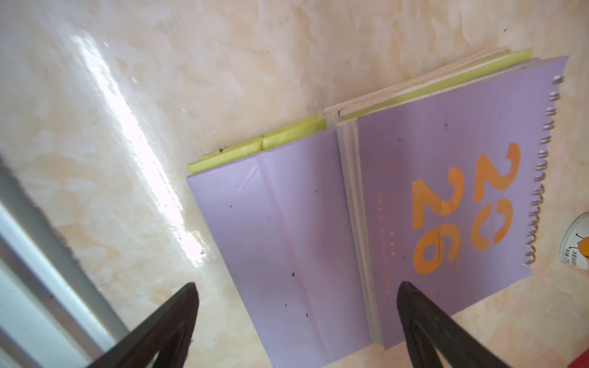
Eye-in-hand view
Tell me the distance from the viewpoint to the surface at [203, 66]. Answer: 11.5 cm.
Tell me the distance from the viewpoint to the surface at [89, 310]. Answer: 12.7 cm.
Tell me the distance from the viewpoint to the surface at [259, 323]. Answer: 12.9 cm.
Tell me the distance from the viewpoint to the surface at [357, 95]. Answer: 14.6 cm.
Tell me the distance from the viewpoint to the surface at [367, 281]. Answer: 13.4 cm.
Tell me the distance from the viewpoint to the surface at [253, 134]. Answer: 13.1 cm.
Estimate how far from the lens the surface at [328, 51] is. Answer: 13.3 cm.
